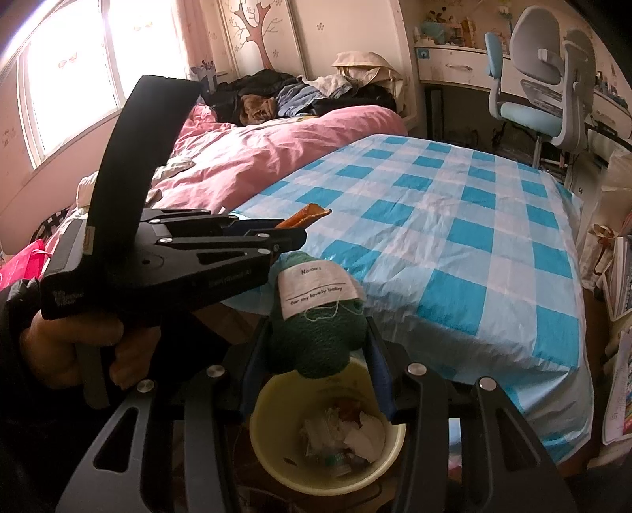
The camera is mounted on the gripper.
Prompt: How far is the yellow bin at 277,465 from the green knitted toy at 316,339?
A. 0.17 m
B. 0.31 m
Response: B

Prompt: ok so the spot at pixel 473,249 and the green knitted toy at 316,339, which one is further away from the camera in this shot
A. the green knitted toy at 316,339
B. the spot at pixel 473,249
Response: B

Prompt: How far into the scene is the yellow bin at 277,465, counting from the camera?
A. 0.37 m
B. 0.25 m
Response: B

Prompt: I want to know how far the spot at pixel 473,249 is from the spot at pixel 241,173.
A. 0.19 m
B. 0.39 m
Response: B

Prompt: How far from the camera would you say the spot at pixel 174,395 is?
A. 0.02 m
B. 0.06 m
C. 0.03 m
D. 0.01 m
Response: B

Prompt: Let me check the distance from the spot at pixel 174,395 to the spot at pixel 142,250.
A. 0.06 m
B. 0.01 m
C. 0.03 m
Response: A

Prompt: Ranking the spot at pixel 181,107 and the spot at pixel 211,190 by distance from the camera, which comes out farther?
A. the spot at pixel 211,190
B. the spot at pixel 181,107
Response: A

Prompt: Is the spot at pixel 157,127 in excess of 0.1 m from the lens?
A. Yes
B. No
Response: B

